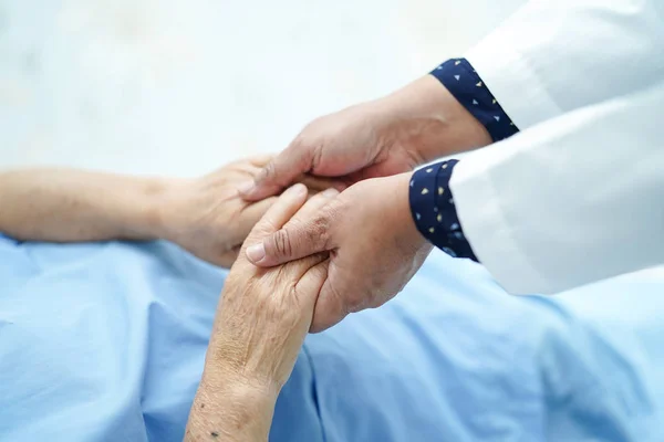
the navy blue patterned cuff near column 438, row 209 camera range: 72.0 cm
